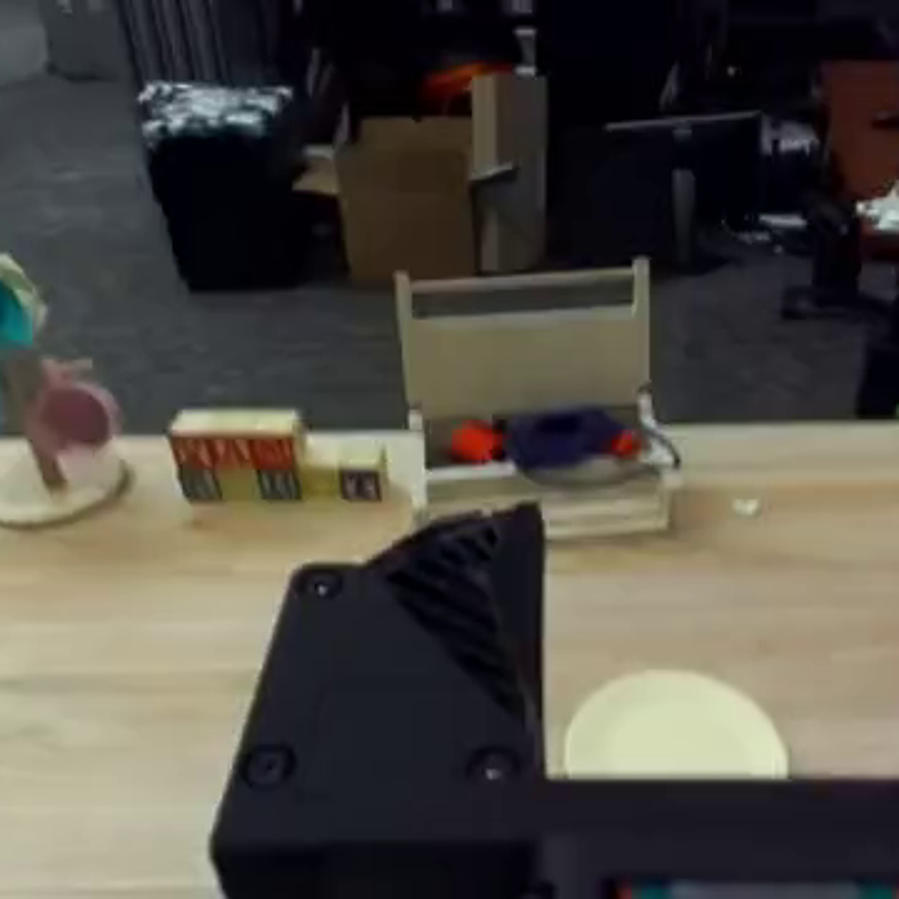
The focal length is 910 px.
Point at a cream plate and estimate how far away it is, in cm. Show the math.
Location: (675, 727)
Edges: (568, 724), (775, 724)
Apparent size = 775 − 568 = 207 px
Actual size ≈ 11.2 cm
Distance from the camera = focal length × actual size ÷ apparent size = 910 × 11.2 ÷ 207 = 49.2 cm
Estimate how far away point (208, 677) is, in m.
0.537
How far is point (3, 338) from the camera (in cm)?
60.1
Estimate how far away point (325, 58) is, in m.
3.423
